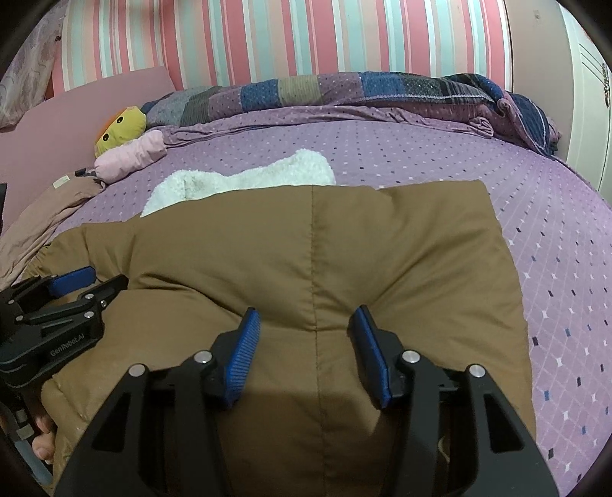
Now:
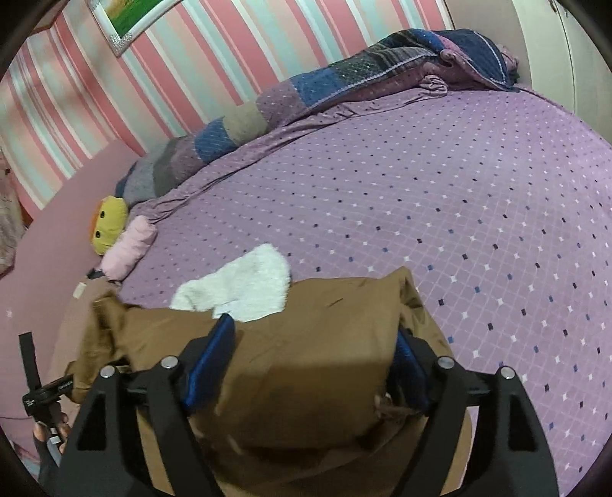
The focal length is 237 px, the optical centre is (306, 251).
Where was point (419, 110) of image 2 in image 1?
[465, 138]
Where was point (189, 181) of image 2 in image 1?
[220, 121]
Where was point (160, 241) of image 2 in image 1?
[167, 160]
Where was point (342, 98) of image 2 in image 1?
[398, 103]
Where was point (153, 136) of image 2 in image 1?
[198, 79]
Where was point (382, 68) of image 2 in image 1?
[443, 93]
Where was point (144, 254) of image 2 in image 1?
[144, 167]
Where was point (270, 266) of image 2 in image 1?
[317, 160]
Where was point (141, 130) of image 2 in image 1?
[190, 69]
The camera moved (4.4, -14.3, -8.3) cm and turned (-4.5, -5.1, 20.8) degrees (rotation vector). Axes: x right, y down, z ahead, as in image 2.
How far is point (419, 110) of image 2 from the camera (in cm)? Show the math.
Same point in image 1: (465, 138)
Lens distortion: too large to triangulate
Depth by eye ≈ 59.1 cm
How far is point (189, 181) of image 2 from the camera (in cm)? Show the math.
Same point in image 1: (220, 121)
Lens distortion: too large to triangulate
Depth by eye ≈ 87.4 cm
